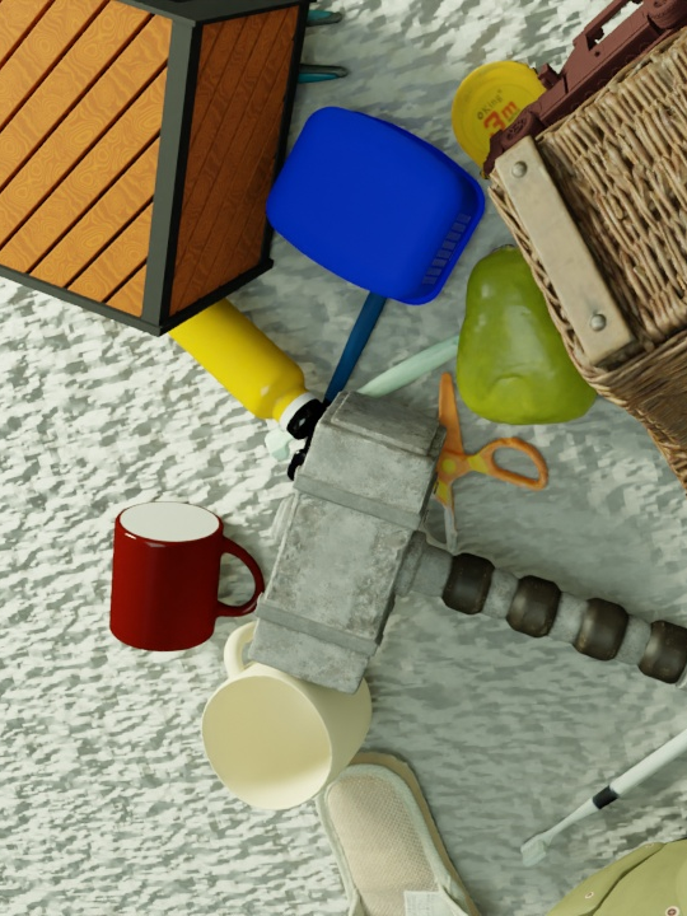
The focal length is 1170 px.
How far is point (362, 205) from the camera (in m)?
0.668
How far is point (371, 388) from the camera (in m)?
0.748
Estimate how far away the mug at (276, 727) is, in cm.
80.2
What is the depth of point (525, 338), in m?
0.679
